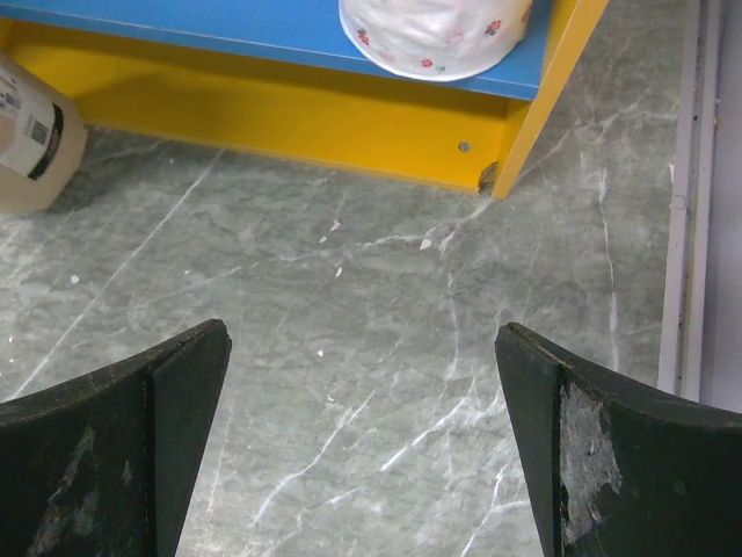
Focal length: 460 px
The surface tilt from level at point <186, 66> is 3 degrees.
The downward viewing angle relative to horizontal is 75 degrees.
